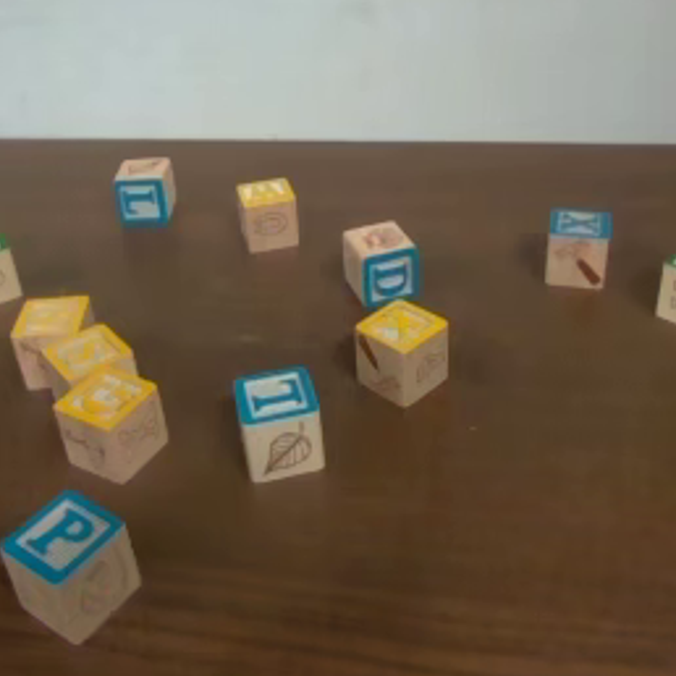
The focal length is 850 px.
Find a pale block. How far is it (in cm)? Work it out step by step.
Location: (66, 556)
Opposite edges: (25, 609), (116, 519)
Size in the image = √((116 − 25)² + (609 − 519)²) = 128 px
Physical size ≈ 4.2 cm
Distance = focal length × physical size / size in the image = 850 × 4.2 / 128 = 27.9 cm
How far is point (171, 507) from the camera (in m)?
0.327
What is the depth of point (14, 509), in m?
0.330
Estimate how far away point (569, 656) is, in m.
0.264
